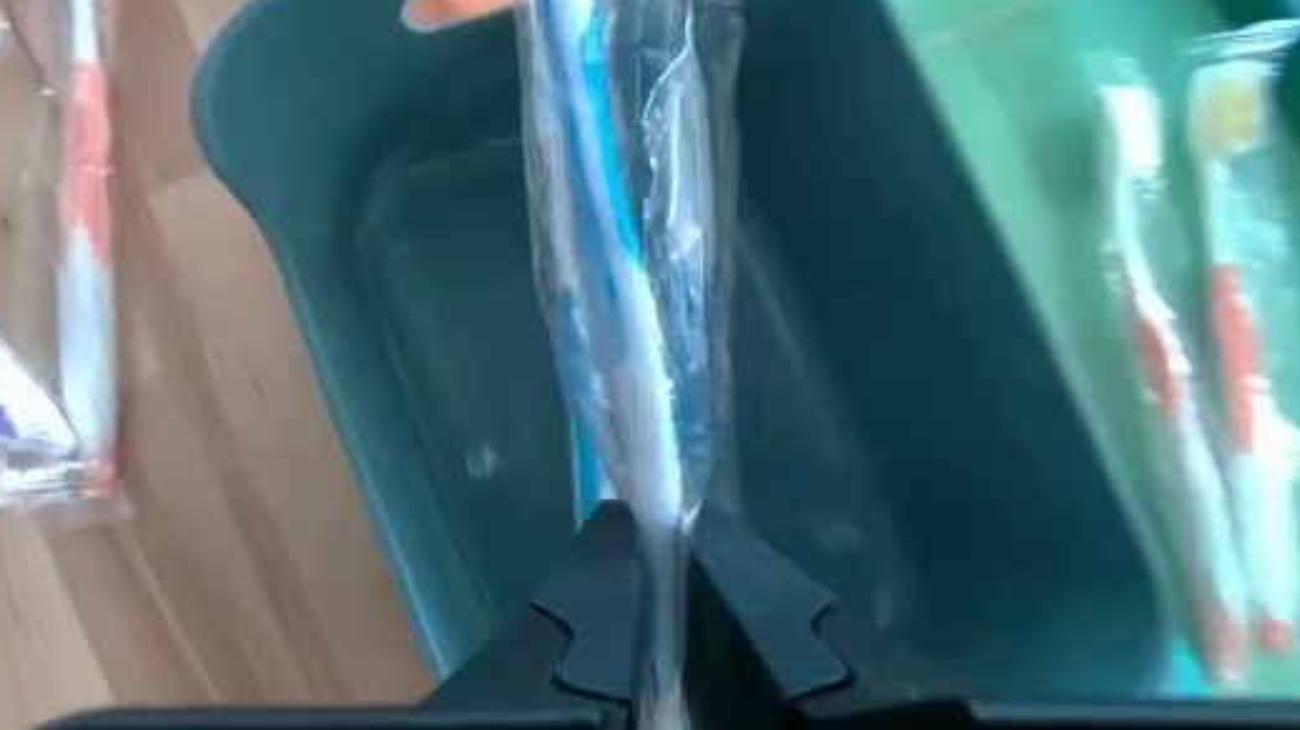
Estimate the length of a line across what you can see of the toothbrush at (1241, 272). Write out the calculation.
True size ≈ 18.2 cm
Opposite edges: (1228, 61), (1265, 647)
Apparent size = √((1265 − 1228)² + (647 − 61)²) = 587 px
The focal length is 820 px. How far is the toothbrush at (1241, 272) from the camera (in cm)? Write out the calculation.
Distance = focal length × true size ÷ apparent size = 820 × 18.2 ÷ 587 = 25.4 cm
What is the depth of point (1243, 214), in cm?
25.3
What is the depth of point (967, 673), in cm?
19.6
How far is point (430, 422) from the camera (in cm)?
22.0
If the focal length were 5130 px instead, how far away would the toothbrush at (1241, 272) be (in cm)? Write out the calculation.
Distance = focal length × true size ÷ apparent size = 5130 × 18.2 ÷ 587 = 159.1 cm
